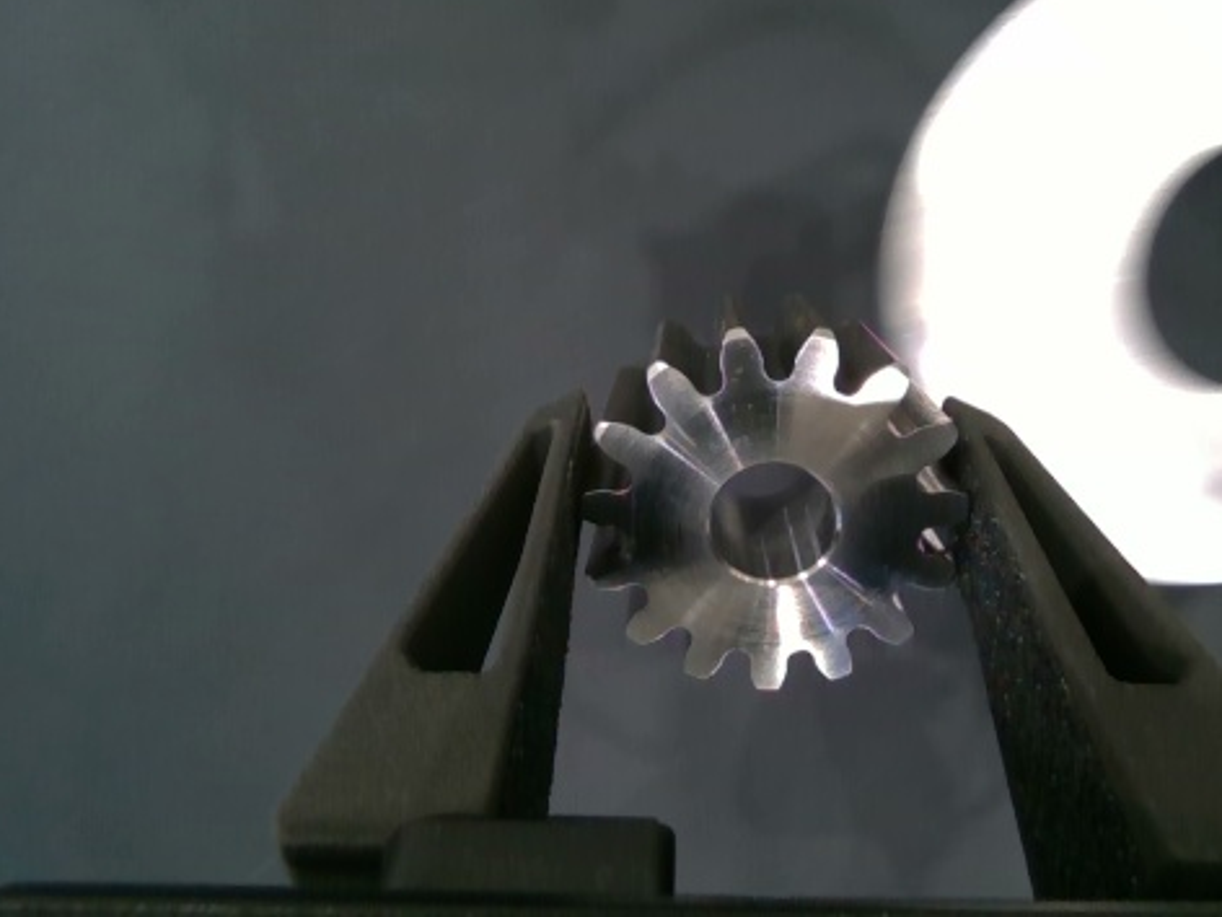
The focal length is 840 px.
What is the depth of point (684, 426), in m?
0.106
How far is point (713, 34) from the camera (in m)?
0.175
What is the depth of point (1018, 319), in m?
0.180
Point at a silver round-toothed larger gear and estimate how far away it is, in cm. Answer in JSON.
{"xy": [832, 506], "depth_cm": 10.9}
